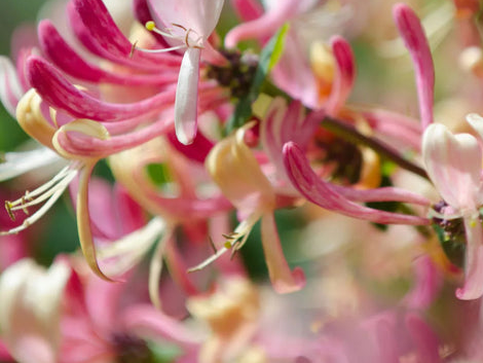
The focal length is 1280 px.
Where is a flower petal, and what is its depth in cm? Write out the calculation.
Pixel: (332, 194)
Endpoints: (284, 161), (429, 223)
Size in the image = √((429 - 284)² + (223 - 161)²) = 158 px
Actual size ≈ 3.1 cm
Distance from the camera = focal length × actual size / size in the image = 1280 × 3.1 / 158 = 25.1 cm
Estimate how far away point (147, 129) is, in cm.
26.9
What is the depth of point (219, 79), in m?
0.273
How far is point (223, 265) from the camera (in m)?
0.363
